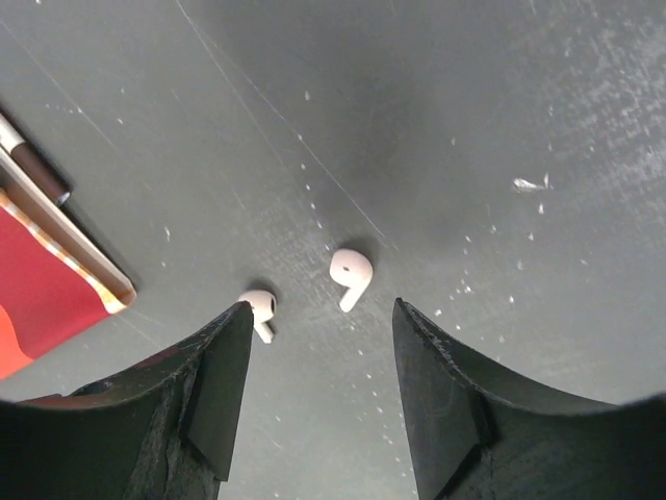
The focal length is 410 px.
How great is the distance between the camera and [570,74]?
0.422ft

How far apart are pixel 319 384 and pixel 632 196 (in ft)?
0.537

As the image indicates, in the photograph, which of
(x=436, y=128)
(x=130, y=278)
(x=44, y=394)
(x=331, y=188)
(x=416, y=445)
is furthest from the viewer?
(x=44, y=394)

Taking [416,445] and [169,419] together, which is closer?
[169,419]

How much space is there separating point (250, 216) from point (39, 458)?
0.145m

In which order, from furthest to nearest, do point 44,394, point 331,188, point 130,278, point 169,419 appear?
1. point 44,394
2. point 130,278
3. point 331,188
4. point 169,419

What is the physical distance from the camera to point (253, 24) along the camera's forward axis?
0.146 meters

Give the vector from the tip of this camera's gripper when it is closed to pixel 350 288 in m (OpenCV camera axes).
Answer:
(0.011, -0.005, 0.032)

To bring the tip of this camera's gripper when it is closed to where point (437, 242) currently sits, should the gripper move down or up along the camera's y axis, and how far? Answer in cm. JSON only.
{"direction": "up", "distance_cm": 2.5}

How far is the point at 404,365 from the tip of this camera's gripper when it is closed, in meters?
0.037

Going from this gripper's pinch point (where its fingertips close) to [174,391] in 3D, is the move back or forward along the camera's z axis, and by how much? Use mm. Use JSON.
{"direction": "back", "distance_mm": 76}

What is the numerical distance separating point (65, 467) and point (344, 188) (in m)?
0.133

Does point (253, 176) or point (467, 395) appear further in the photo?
point (253, 176)

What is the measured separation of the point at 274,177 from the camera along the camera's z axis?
171mm

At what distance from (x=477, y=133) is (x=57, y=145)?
188mm

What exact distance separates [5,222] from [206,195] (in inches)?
4.75

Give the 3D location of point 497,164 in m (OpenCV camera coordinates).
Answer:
(0.060, -0.032, 0.146)

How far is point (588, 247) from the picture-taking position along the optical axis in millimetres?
151

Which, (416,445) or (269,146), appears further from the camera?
(269,146)

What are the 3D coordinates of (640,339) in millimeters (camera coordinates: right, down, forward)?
(124, 34, 162)

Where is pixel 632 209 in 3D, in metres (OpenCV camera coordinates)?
(0.105, -0.015, 0.142)

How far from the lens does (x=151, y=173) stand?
18.6cm

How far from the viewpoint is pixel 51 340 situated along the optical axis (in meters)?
0.247

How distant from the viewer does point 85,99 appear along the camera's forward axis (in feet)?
0.581

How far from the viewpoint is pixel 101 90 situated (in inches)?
6.82

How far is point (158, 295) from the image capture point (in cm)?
22.0
